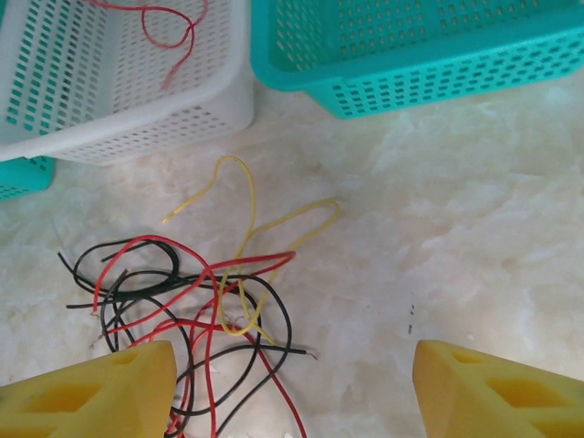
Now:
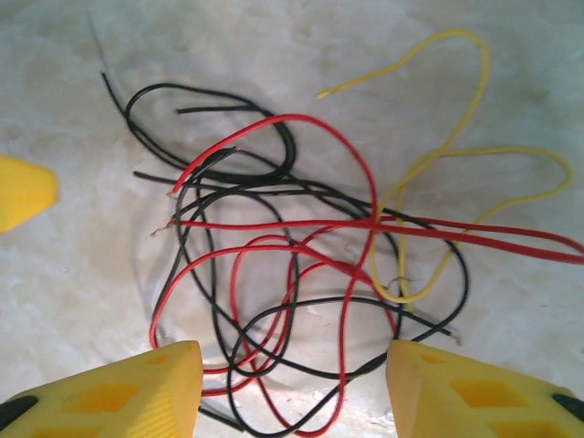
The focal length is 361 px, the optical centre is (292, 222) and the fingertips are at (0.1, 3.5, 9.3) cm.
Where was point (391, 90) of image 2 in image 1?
[227, 199]
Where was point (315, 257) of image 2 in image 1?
[201, 327]
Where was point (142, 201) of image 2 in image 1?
[92, 329]
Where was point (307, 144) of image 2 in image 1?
[184, 253]
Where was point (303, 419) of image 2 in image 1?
out of view
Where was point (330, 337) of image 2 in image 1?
[228, 385]
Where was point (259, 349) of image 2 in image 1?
[179, 413]
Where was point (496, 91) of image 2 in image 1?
[289, 175]
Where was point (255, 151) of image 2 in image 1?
[154, 269]
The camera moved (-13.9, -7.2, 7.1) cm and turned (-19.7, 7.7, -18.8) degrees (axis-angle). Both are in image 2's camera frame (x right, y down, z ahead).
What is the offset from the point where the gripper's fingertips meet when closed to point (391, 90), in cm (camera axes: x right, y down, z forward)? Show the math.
In image 1: (227, 199)
Lens distortion: small
Corrected for the turn = (227, 199) rotated by (19.7, -7.7, 18.8) degrees = (201, 33)
Disparity in x = 201 - 391 = -190 px
Pixels from centre = 201 - 292 = -91 px
Depth = (focal length * move right - pixels from centre * move ahead) / disparity = (361 * (-13.9) - (-91) * 7.1) / (-190) = (-5017.9 - (-646.1)) / (-190) = -4371.8 / (-190) = 23.0 cm
Right of the camera = (x - centre x) * depth / focal length = (391 - 292) * 23.0 / 361 = 6.3 cm
Down from the camera = (y - centre y) * depth / focal length = (90 - 222) * 23.0 / 361 = -8.4 cm
From the fingertips = (right, down, depth) - fingertips = (6.3, -8.4, 23.0) - (0.1, 3.5, 9.3) = (6.2, -11.9, 13.7) cm
If I closed now, would that point be between the fingertips? no
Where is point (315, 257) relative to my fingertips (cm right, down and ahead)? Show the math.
In image 1: (201, 327)
Lens distortion: small
Corrected for the turn = (201, 327) rotated by (19.7, -7.7, 18.8) degrees = (141, 160)
Disparity in x = 141 - 315 = -174 px
Pixels from centre = 141 - 292 = -151 px
Depth = (focal length * move right - pixels from centre * move ahead) / disparity = (361 * (-13.9) - (-151) * 7.1) / (-174) = (-5017.9 - (-1072.1)) / (-174) = -3945.8 / (-174) = 22.7 cm
Right of the camera = (x - centre x) * depth / focal length = (315 - 292) * 22.7 / 361 = 1.4 cm
Down from the camera = (y - centre y) * depth / focal length = (257 - 222) * 22.7 / 361 = 2.2 cm
From the fingertips = (right, down, depth) - fingertips = (1.4, 2.2, 22.7) - (0.1, 3.5, 9.3) = (1.3, -1.3, 13.4) cm
If I closed now, would that point be between the fingertips? no
